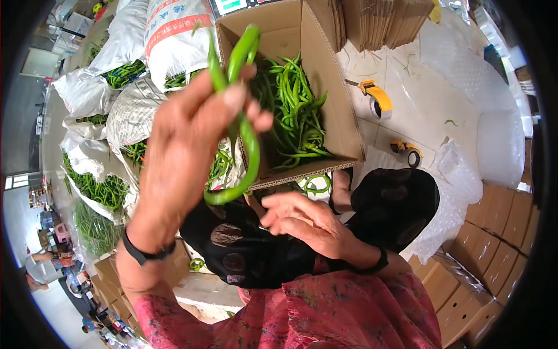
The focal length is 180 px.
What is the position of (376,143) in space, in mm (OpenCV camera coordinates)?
(408, -82, 617)

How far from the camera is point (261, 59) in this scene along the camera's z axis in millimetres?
505

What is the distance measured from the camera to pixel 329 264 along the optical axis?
1.032ft

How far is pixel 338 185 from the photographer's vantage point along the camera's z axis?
0.597m

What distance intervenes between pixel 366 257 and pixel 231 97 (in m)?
0.274

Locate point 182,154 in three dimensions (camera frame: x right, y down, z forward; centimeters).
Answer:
(-5.8, -0.6, 10.5)

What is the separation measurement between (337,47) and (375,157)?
46.5cm

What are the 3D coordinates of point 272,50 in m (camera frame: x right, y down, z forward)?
(-0.001, -0.327, 0.440)

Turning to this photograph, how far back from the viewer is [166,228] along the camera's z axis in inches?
5.40

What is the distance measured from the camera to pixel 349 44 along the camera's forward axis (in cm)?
60.5

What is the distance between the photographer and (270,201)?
0.238m

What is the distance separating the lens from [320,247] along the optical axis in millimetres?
196

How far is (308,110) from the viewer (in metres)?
0.438

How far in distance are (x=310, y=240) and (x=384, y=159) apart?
546 mm

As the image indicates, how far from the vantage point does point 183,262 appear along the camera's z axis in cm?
74.9

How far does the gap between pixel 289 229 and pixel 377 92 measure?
0.606 metres

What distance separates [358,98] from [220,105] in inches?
26.76
